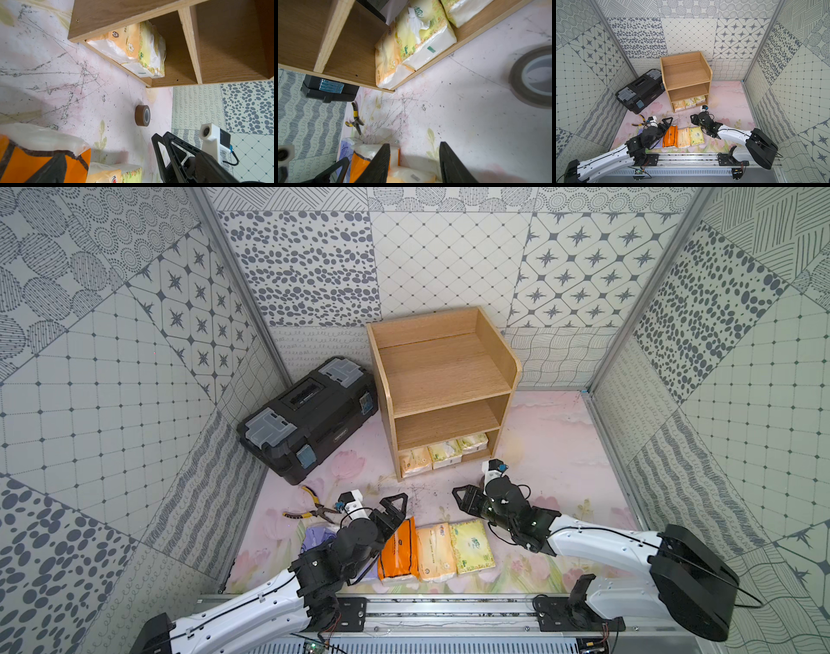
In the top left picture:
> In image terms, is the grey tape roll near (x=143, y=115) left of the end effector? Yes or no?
No.
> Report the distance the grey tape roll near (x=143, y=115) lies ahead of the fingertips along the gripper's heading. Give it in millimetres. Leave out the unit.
237
